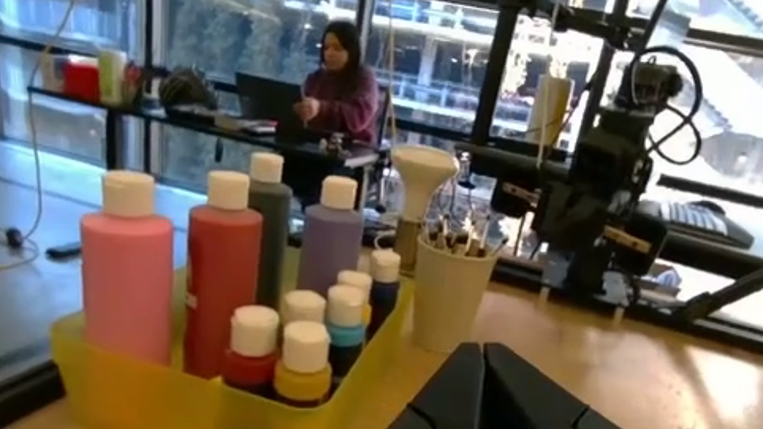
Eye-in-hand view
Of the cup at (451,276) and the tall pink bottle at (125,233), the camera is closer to the tall pink bottle.
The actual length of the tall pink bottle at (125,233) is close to 11.2 centimeters.
